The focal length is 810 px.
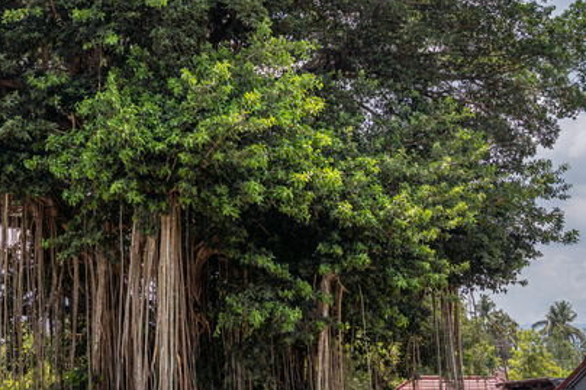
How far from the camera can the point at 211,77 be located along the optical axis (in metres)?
11.8

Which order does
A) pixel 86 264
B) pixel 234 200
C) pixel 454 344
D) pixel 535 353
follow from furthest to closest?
1. pixel 535 353
2. pixel 454 344
3. pixel 86 264
4. pixel 234 200

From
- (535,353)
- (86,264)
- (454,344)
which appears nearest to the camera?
(86,264)

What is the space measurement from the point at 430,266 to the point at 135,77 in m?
5.94

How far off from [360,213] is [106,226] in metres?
4.18

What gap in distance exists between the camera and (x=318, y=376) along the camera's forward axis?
1444cm

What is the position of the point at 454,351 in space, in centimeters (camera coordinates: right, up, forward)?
(306, -299, 1721)

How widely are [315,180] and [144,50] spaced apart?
3.84 metres

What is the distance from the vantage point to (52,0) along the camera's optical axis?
12.9 meters

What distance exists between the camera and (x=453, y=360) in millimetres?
17267

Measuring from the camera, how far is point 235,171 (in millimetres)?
12229

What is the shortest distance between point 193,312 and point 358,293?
3.07 m

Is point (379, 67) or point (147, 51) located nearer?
point (147, 51)

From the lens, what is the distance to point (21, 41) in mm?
13429

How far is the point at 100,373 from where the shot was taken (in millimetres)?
15081

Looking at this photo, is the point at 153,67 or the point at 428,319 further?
the point at 428,319

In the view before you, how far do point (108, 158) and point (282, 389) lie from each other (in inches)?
347

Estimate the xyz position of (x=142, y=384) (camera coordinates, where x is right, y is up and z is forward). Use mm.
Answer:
(-2391, -2979, 13073)

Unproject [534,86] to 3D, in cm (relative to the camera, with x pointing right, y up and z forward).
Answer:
(457, 215, 1655)

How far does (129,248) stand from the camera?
13601 millimetres

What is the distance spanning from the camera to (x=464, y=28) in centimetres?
1684

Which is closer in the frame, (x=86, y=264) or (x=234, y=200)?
(x=234, y=200)

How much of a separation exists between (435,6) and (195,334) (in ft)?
26.1
